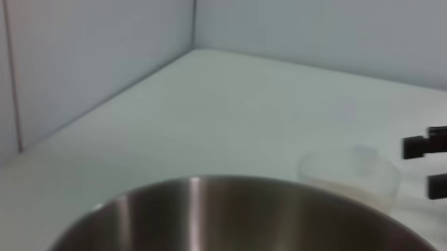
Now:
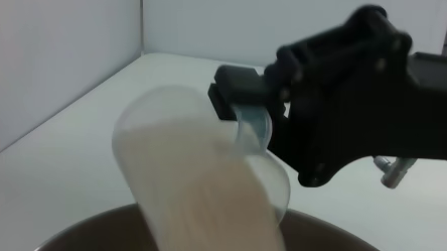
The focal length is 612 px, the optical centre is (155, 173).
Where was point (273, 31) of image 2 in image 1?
[325, 30]
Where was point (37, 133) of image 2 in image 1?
[90, 116]
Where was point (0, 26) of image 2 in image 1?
[63, 11]
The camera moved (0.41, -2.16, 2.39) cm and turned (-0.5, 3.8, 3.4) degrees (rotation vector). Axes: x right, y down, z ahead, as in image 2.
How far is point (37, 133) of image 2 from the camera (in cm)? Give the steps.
Match in image 1: (90, 116)
Lens distortion: small
Without the rotation = (90, 116) rotated by (0.5, -3.8, -3.4) degrees = (45, 115)
Shift in y = 115 - 133 = -18 px
Pixels from centre = 115 - 173 = -58 px
Depth = (focal length * move down - pixels from centre * move ahead) / shift = (612 * (-2.16) - (-58) * 2.39) / (-18) = (-1321.92 - (-138.62)) / (-18) = -1183.3 / (-18) = 65.7 cm
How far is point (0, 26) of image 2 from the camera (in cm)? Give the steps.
Match in image 1: (63, 11)
Lens distortion: small
Without the rotation = (63, 11) rotated by (0.5, -3.8, -3.4) degrees = (11, 10)
Shift in y = 10 - 26 = -16 px
Pixels from centre = 10 - 173 = -163 px
Depth = (focal length * move down - pixels from centre * move ahead) / shift = (612 * (-2.16) - (-163) * 2.39) / (-16) = (-1321.92 - (-389.57)) / (-16) = -932.35 / (-16) = 58.3 cm
